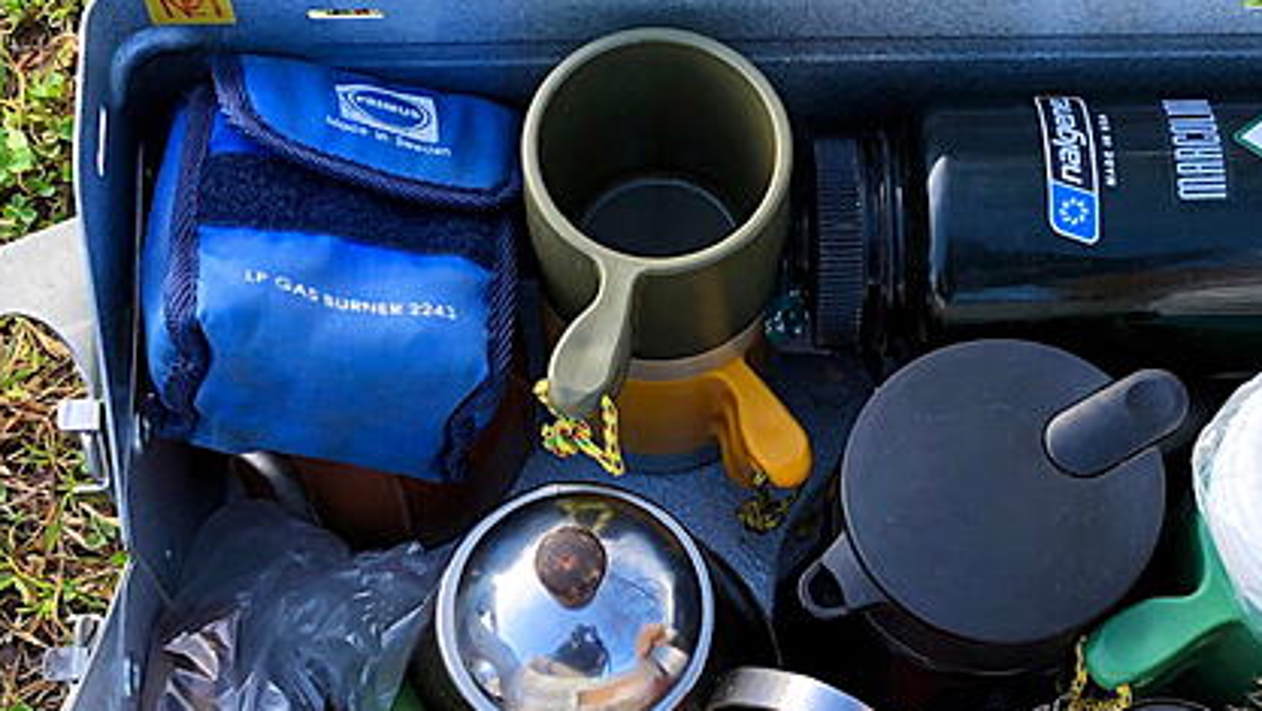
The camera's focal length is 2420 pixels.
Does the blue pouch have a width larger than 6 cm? yep
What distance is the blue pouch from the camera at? 68.8 cm
